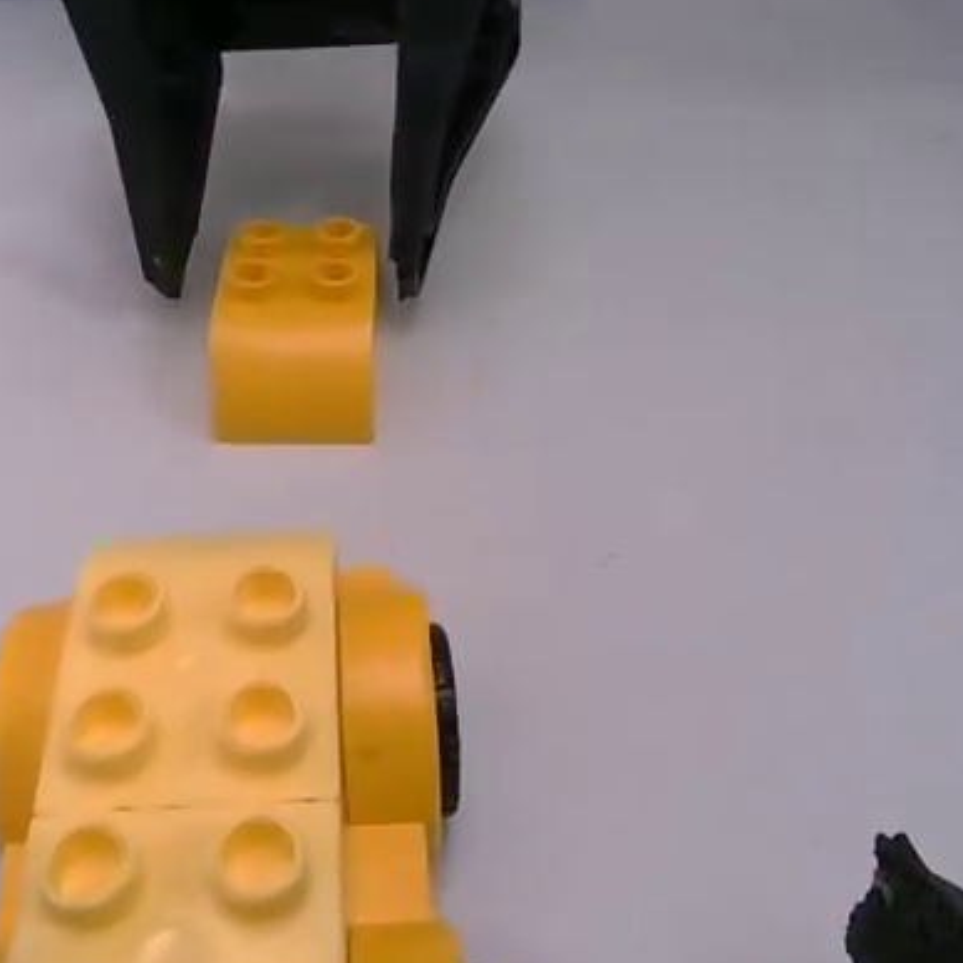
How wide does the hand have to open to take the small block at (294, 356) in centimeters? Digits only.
3.1
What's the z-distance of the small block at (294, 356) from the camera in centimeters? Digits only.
18.4
